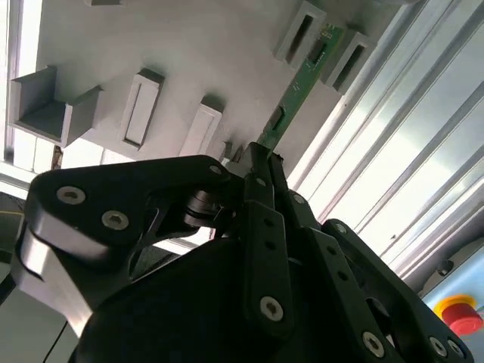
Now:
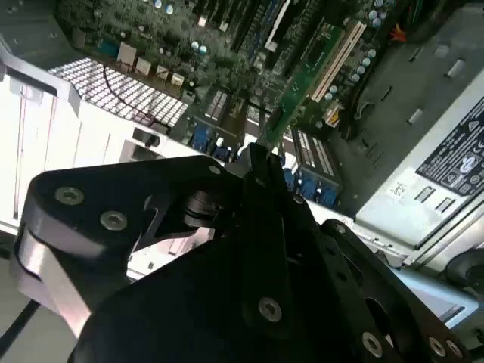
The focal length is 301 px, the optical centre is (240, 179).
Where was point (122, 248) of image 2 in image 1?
on the gripper
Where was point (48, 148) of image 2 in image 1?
out of view
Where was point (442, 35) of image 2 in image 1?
out of view
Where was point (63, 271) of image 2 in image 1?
on the gripper
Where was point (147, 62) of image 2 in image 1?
out of view
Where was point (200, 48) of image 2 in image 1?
out of view
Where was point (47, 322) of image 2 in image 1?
[17, 325]
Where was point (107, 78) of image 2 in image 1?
out of view
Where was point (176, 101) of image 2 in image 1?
out of view
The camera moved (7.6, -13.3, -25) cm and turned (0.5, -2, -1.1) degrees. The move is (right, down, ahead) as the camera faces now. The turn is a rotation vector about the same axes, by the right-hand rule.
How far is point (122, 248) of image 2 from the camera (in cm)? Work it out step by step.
Same point in image 1: it moves with the camera, so can't triangulate
Depth ≈ 6.9 cm
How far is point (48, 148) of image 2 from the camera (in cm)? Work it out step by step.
Same point in image 1: out of view, so can't triangulate
Depth ≈ 42.3 cm
